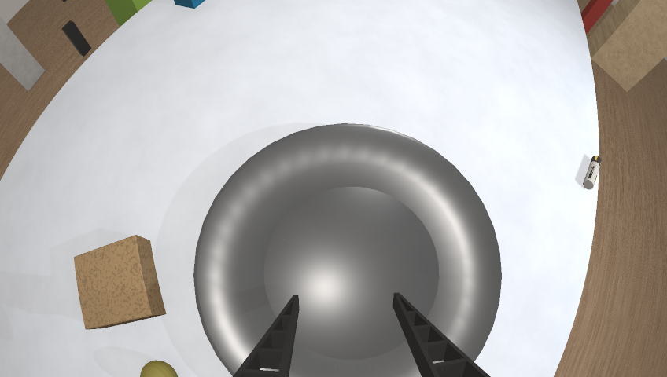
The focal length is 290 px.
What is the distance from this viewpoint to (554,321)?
0.196 metres

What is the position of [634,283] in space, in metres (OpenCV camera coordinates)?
(1.451, 0.457, 0.803)

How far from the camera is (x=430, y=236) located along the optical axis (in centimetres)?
21.7

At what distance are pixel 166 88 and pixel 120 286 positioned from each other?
202 millimetres

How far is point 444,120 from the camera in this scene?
0.856 feet

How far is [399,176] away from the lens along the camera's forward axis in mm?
227

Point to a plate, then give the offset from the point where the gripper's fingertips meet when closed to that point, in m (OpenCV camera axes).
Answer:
(346,252), offset (0.002, -0.022, 0.043)

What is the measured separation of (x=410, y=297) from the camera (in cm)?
20.0

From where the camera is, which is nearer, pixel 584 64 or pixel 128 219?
pixel 128 219

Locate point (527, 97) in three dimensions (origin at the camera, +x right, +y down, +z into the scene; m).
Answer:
(0.234, -0.109, 0.284)

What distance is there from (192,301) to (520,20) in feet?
1.867

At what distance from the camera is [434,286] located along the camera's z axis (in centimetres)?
20.3

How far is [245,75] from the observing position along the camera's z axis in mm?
268

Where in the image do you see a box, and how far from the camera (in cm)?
[118, 283], 16.9 cm

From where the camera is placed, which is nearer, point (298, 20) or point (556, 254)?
point (556, 254)

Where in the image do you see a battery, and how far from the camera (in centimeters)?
(592, 173), 24.0 centimeters

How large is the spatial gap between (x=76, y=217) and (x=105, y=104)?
0.135 metres

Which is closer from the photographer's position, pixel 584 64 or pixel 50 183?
pixel 50 183

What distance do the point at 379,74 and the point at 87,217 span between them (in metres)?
0.324

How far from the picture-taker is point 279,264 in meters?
0.204
